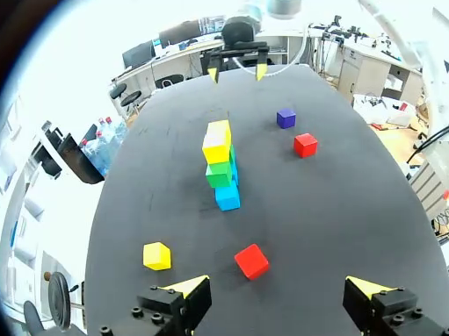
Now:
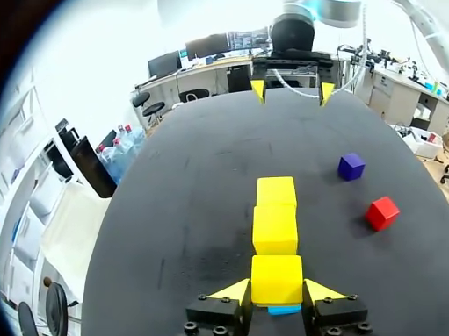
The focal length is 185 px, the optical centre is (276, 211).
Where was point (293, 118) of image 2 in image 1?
[249, 91]
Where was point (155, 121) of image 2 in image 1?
[133, 110]
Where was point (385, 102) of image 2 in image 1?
[354, 74]
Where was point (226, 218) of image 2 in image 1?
[195, 159]
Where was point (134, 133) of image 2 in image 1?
[115, 124]
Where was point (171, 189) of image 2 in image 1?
[157, 149]
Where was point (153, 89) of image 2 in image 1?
[129, 79]
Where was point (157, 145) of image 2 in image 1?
[143, 123]
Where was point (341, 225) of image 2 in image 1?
[273, 155]
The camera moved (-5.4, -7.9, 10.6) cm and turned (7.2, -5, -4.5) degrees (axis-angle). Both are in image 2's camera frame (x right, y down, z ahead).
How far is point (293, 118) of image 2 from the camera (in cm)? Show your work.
Same point in image 1: (249, 91)
Lens distortion: too large to triangulate
Estimated depth ≈ 41.0 cm
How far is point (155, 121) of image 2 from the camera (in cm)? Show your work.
Same point in image 1: (133, 110)
Lens distortion: too large to triangulate
Estimated depth ≈ 210.3 cm
